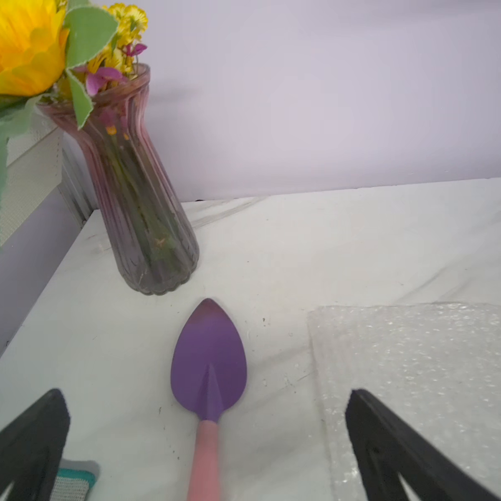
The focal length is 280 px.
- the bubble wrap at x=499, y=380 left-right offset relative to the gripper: Right: 9.0 inches.
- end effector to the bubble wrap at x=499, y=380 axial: 3.6 inches.
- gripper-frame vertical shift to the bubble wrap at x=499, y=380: Down: 4.0 inches.
